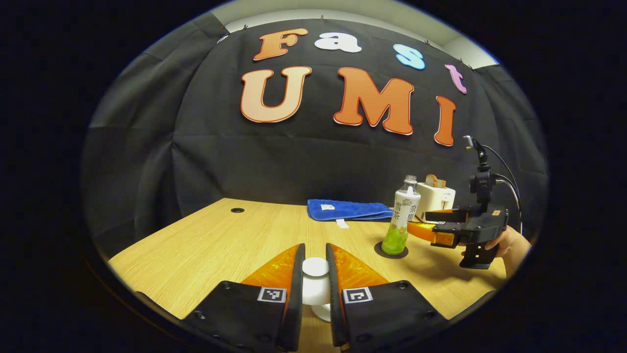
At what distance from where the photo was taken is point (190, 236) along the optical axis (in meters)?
0.294

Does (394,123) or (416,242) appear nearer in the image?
(416,242)

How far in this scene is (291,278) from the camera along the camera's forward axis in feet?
0.284

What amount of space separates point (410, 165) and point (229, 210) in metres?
0.774

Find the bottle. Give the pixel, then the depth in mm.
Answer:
[404,215], 286 mm

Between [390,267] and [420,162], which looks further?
[420,162]

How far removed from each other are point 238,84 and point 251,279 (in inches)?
29.12

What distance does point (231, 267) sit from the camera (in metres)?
0.229

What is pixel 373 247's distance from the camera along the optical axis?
360mm

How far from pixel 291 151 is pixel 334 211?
305 millimetres

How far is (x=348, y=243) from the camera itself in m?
0.387

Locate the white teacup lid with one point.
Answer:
(315, 289)

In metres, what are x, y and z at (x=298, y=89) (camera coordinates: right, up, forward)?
(-0.063, 0.395, 0.511)

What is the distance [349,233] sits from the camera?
0.446m

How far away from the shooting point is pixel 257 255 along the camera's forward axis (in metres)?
0.295

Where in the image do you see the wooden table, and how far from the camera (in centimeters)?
(205,250), 26.0 centimeters

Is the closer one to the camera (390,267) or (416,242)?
(390,267)

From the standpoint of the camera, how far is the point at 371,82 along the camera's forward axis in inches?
19.46

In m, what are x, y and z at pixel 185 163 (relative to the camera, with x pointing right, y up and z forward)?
(-0.579, 0.082, 0.523)

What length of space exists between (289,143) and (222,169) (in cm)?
32.1
